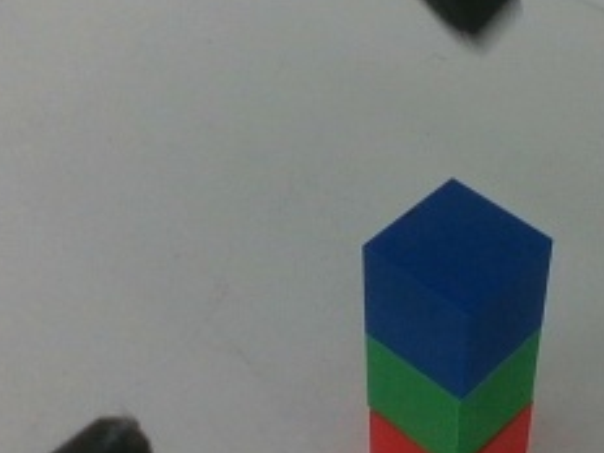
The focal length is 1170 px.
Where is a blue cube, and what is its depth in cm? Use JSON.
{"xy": [454, 261], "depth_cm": 42.5}
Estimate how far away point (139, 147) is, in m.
0.68
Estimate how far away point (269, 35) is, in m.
0.76
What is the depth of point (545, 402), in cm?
56.3
